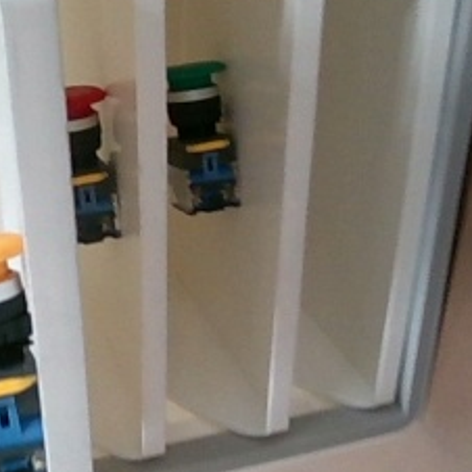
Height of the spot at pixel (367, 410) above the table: 29mm
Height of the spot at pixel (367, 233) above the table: 27mm
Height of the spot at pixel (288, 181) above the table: 93mm
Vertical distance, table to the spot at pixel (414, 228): 21mm
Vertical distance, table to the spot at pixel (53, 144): 218mm
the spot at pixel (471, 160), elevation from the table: 0mm
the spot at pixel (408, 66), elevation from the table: 27mm
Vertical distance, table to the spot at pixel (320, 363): 38mm
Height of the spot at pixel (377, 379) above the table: 26mm
